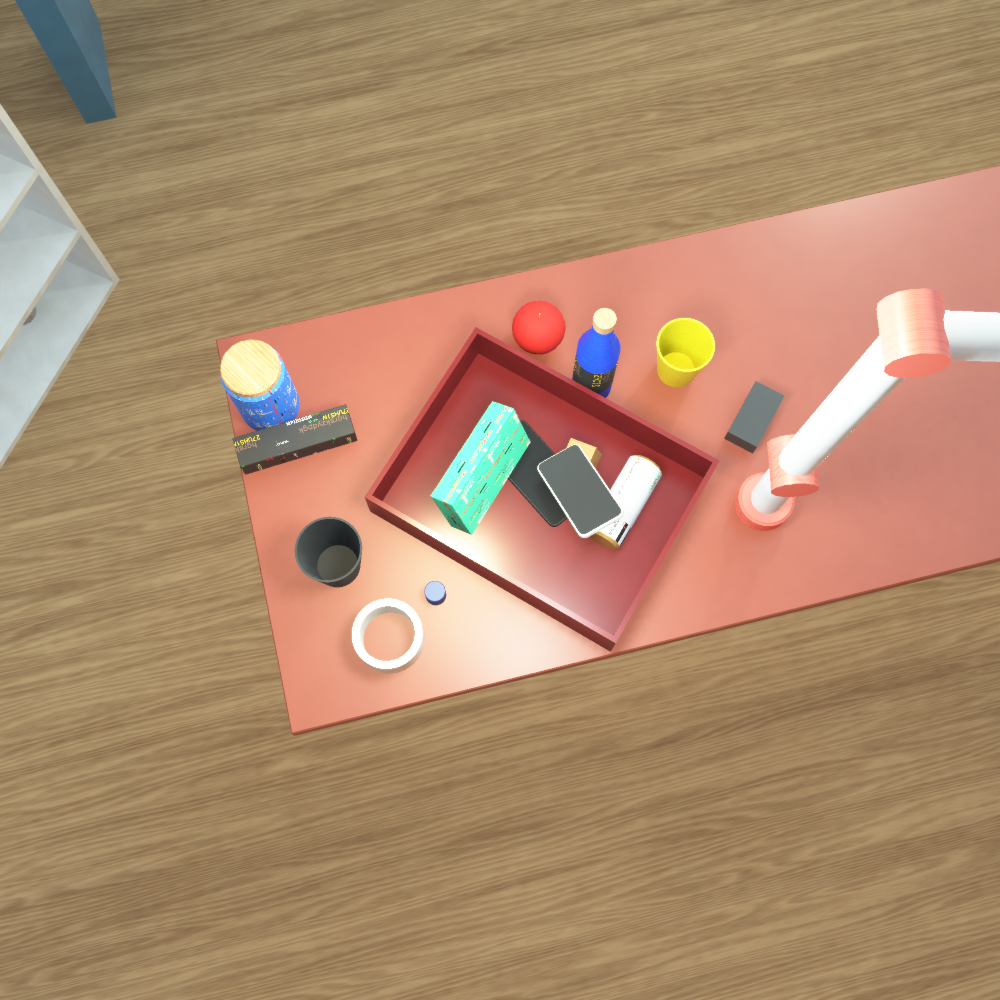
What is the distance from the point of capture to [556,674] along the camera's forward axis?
8.262 ft

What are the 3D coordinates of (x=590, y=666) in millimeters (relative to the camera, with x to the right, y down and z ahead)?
(198, 365, 2523)

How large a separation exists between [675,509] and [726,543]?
3.45 inches

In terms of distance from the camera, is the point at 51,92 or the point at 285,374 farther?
the point at 51,92

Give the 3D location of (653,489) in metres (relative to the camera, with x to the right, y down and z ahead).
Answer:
(0.220, -0.015, 1.651)

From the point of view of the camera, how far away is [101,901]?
2.386 meters

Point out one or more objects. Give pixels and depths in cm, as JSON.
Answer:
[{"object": "can", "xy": [629, 498], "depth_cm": 162.1}, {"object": "phone", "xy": [580, 491], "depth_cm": 159.0}]

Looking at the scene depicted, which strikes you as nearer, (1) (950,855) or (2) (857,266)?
(2) (857,266)

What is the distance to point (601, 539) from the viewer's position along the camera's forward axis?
1624mm

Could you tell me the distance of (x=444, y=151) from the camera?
113.56 inches

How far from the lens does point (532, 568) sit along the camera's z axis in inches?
64.84

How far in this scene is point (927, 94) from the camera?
9.622 feet

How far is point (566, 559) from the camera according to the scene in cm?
165.1

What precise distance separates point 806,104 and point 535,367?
1665 millimetres

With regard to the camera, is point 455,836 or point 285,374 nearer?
point 285,374

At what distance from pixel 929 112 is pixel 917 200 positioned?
128.6 centimetres

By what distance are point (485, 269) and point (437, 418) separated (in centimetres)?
116.9

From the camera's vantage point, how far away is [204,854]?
2412 mm
